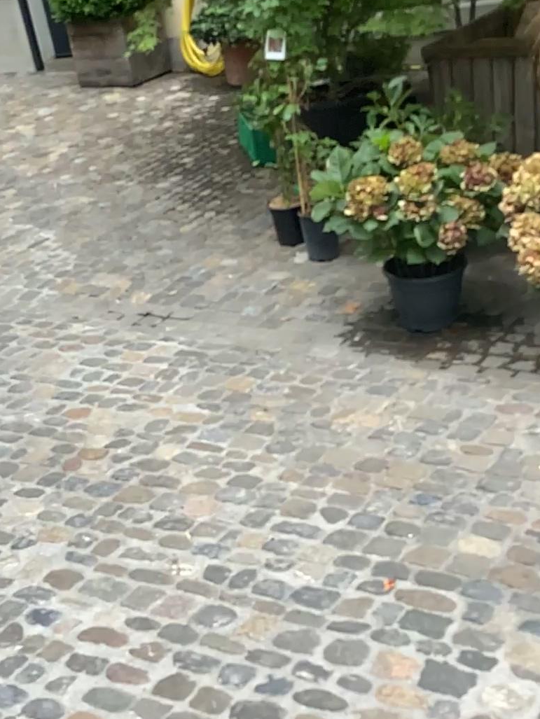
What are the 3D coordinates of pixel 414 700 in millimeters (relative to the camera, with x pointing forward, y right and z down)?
(2257, 299, 703)

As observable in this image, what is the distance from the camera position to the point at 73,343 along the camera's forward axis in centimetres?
445

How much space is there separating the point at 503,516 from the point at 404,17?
2.66 m

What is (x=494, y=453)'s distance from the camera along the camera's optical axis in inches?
125

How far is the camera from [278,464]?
3.29m

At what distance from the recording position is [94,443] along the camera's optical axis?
359 centimetres

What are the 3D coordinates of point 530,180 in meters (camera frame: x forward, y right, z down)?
(3.44, 0.80, -0.55)

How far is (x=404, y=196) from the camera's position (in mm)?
3890

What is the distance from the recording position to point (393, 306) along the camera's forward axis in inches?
163

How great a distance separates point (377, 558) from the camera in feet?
9.03

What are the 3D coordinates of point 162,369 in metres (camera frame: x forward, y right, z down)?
(4.10, -0.39, 0.04)

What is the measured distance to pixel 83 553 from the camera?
9.74ft

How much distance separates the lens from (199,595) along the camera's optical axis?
2714 mm
